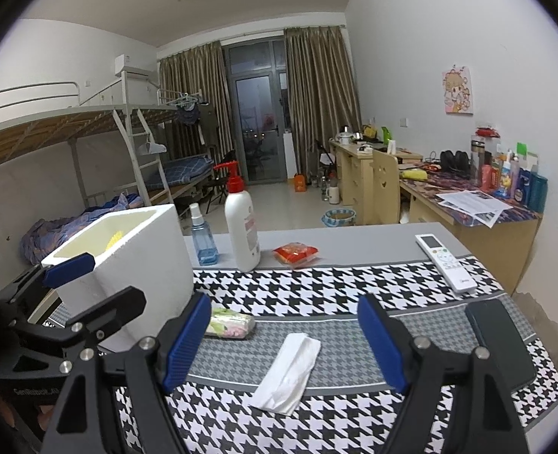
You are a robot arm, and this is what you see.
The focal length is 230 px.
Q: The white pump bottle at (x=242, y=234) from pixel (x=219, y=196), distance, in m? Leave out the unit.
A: 3.285
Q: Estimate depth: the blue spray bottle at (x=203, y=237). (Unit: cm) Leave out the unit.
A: 44.9
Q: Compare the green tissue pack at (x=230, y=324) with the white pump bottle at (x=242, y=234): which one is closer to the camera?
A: green tissue pack
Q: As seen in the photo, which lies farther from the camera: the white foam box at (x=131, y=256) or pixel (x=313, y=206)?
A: pixel (x=313, y=206)
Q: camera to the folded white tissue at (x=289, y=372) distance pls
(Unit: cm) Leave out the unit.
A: 21.5
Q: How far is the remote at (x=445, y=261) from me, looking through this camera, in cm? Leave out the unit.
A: 33.6
